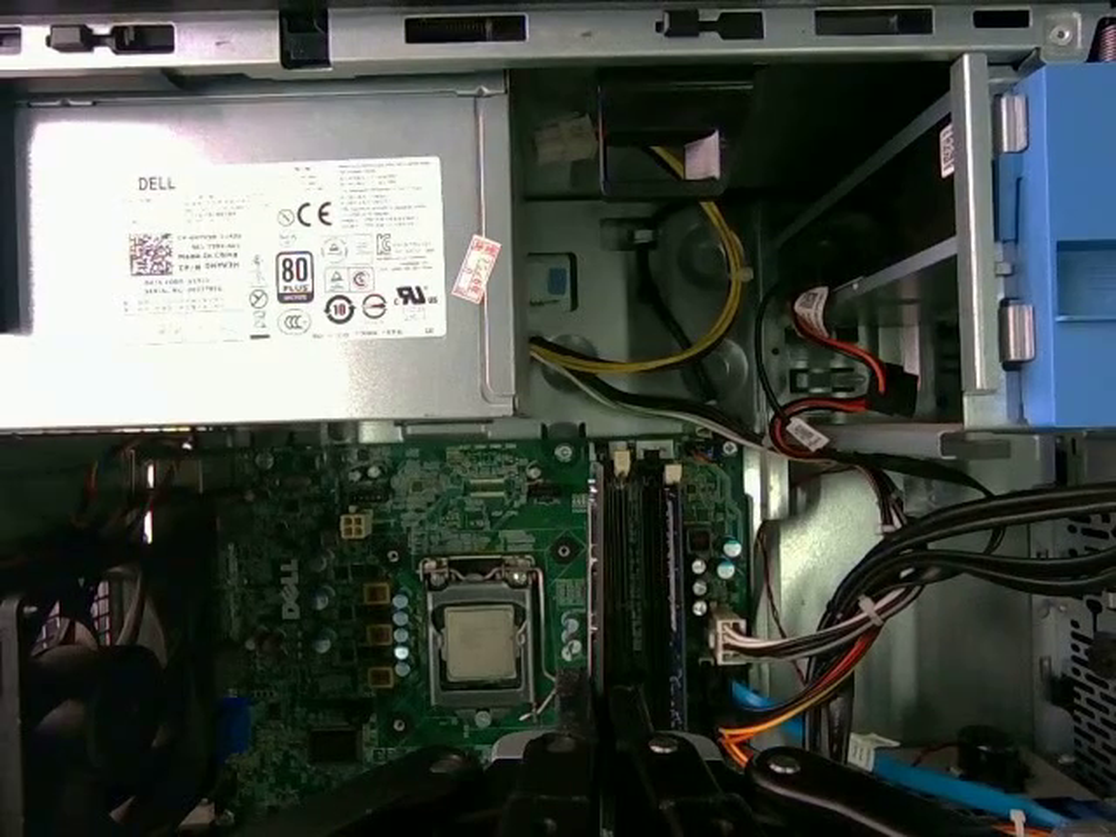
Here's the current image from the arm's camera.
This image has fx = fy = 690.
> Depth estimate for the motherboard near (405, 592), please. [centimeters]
30.2
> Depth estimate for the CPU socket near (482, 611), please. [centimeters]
29.8
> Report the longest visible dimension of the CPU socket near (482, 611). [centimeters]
6.6
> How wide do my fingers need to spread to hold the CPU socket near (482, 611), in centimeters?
4.6
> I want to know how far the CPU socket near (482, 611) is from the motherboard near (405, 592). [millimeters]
35
